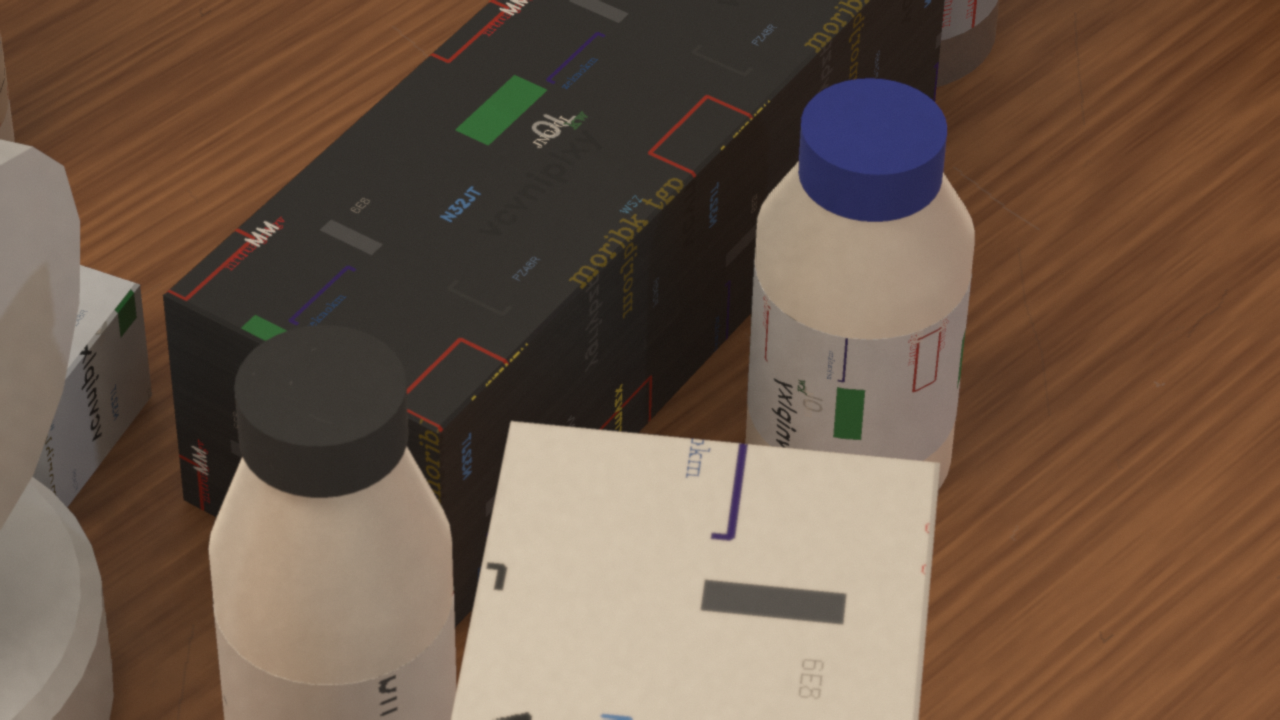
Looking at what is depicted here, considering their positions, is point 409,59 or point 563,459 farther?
point 409,59

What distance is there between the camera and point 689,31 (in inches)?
32.81

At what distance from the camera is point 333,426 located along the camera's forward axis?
0.644 m

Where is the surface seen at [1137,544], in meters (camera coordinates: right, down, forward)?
(0.108, 0.040, 0.811)

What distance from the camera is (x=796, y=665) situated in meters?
0.529

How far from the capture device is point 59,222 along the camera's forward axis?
697mm

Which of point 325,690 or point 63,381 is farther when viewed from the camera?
point 63,381

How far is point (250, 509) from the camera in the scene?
660 millimetres

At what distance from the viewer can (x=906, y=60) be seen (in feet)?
2.879

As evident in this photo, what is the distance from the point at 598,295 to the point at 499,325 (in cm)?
2.7

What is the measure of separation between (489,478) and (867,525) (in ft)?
0.766

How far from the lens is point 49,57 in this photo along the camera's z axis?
922 millimetres

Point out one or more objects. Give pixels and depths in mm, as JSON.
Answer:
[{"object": "bottle", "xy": [330, 542], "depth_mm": 656}]

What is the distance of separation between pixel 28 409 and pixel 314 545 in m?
0.078

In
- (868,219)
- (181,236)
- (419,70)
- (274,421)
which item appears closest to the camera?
(274,421)

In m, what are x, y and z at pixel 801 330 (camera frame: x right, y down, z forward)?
(0.034, -0.006, 0.778)

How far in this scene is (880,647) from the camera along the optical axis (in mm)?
532

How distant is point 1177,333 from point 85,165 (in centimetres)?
26.3
